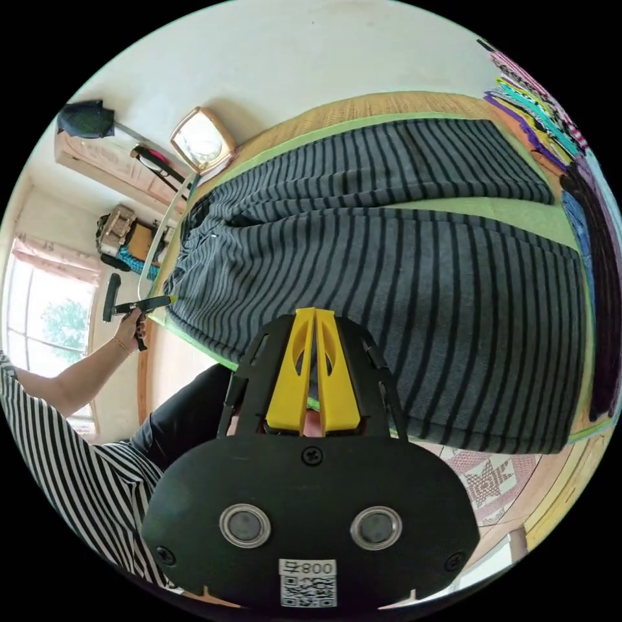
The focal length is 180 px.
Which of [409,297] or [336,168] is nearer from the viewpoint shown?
[409,297]

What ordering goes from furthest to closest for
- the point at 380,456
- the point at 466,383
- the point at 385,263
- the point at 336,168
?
1. the point at 336,168
2. the point at 385,263
3. the point at 466,383
4. the point at 380,456

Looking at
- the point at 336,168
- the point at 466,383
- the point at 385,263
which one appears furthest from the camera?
the point at 336,168

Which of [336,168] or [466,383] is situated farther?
[336,168]

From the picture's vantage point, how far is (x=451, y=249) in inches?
6.81

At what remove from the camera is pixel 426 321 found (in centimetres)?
17.6

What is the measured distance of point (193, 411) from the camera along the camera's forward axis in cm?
29.0

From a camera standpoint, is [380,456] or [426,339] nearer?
[380,456]

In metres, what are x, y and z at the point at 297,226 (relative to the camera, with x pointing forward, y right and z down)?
(0.275, -0.026, -0.146)

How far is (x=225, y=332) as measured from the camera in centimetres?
30.2

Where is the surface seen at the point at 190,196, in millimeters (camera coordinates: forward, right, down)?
(711, -655, -637)

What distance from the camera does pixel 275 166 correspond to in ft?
1.23

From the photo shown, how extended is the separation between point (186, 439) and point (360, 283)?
1.364ft

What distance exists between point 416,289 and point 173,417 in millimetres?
469

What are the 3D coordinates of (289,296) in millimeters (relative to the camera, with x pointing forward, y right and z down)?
(258, -35, -29)

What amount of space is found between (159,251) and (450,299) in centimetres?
234.5

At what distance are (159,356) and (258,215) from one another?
93.87 inches

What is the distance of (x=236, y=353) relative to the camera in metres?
0.27

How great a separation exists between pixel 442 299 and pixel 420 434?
0.481 feet

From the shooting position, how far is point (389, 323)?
194 mm

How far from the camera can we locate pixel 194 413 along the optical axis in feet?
0.95

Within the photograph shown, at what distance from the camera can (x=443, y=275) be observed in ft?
0.57
